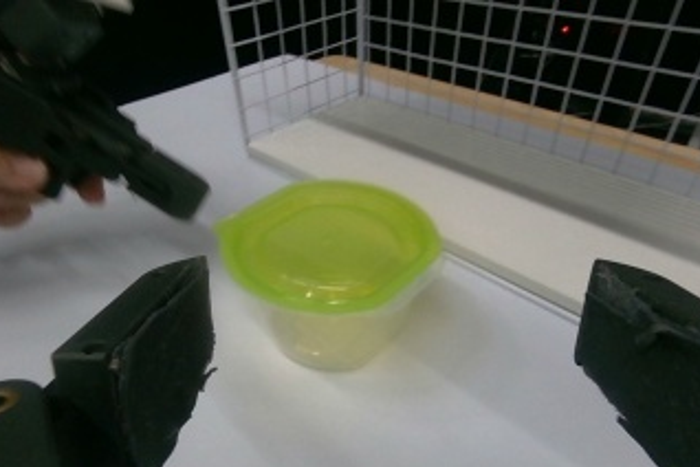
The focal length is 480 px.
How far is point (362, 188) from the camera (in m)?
0.27
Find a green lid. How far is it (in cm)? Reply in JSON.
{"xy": [329, 247], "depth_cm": 24.2}
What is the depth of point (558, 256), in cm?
29.5
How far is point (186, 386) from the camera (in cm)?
8.3
